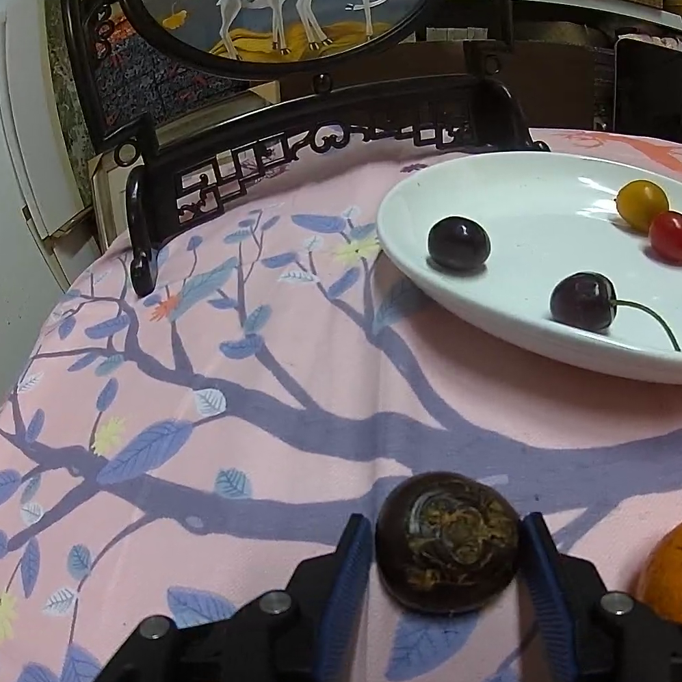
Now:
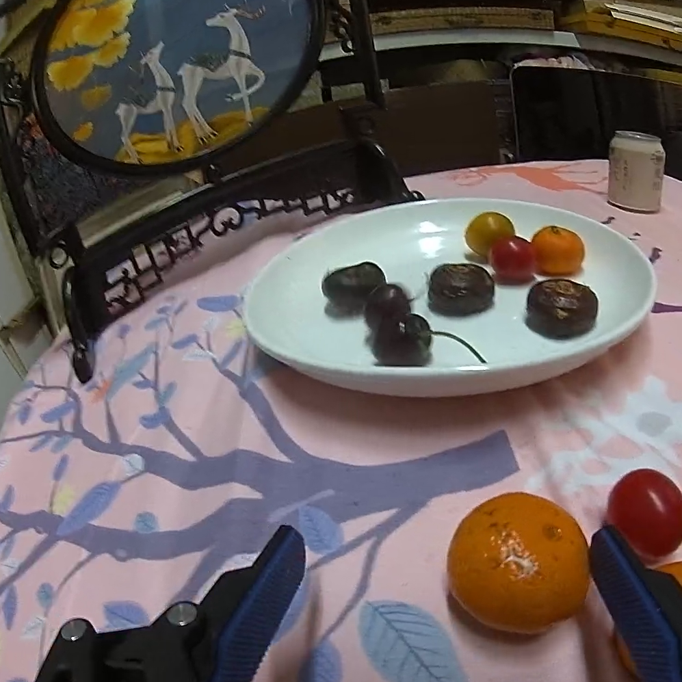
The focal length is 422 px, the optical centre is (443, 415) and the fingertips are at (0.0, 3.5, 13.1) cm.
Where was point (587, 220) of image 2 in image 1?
out of view
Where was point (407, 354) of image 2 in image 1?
[594, 321]
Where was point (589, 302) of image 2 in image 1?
out of view
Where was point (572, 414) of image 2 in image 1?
out of view
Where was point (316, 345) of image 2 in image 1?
[476, 288]
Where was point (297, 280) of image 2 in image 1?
[429, 210]
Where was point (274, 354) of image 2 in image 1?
[433, 290]
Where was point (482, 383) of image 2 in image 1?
[677, 373]
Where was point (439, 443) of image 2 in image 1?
[624, 432]
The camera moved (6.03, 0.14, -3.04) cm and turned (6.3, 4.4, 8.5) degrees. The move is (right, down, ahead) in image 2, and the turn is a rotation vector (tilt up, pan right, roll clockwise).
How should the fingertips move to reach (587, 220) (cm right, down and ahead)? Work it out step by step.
Match in image 1: out of view, so can't triangulate
Depth by eye ≈ 28.5 cm
Right of the camera ≈ 11.1 cm
Down from the camera ≈ -15.0 cm
Offset = (right, down, depth) - fingertips = (11.1, -15.0, 28.5) - (0.0, 3.5, 13.1) = (11.1, -18.5, 15.4) cm
Between the fingers? no
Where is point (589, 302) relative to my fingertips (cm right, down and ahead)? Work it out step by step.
Match in image 1: out of view, so can't triangulate
Depth by eye ≈ 21.1 cm
Right of the camera ≈ 7.9 cm
Down from the camera ≈ -6.1 cm
Offset = (right, down, depth) - fingertips = (7.9, -6.1, 21.1) - (0.0, 3.5, 13.1) = (7.9, -9.6, 8.0) cm
Between the fingers? no
